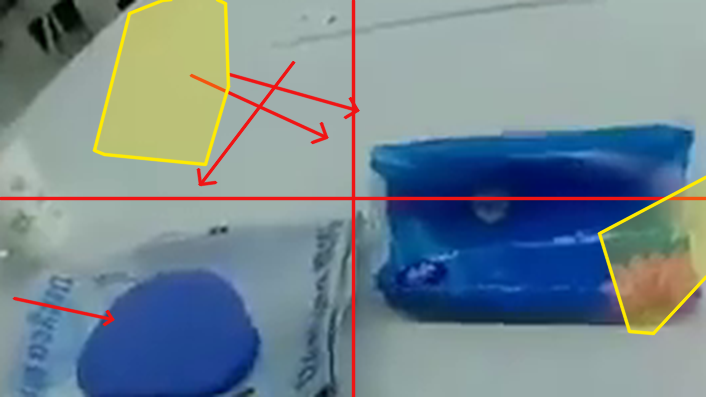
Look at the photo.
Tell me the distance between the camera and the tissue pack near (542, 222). 21.5 centimetres
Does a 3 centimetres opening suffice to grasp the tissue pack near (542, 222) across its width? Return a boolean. false
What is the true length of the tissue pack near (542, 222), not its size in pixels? 12.2 centimetres
